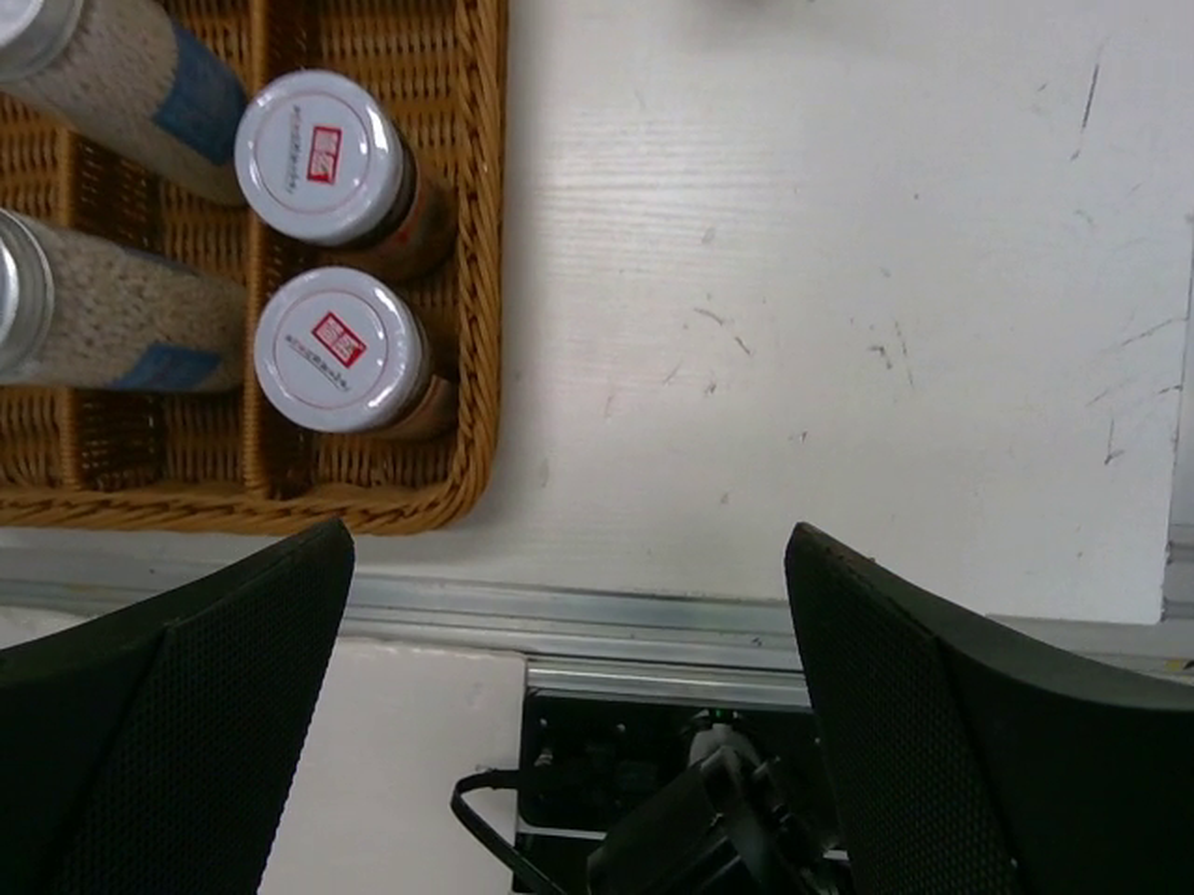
measured depth of the wicker tray at 88,457 ... 332 millimeters
distance between the wicker tray at 88,457 and the jar at 329,172 ... 182 millimeters
the jar at 329,172 z distance from camera ... 268 millimeters
the jar at 329,172 end-to-end length ... 101 millimeters
width (the jar at 329,172) ... 55 millimeters
